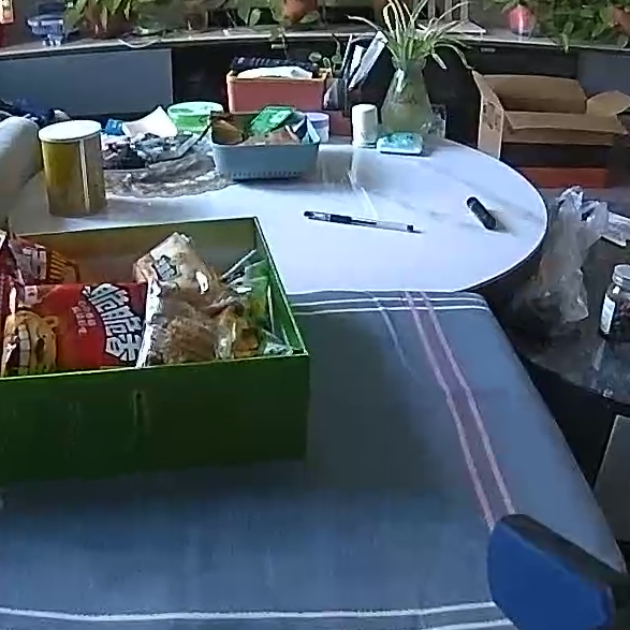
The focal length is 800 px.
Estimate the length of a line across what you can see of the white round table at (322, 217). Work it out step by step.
Real size ~ 67.6 cm
Endpoints: (11, 222), (546, 215)
Size in the image = sqrt((546 - 11)**2 + (222 - 215)**2) = 535 px
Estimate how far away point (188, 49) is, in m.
2.20
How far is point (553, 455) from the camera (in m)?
0.40
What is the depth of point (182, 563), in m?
0.35
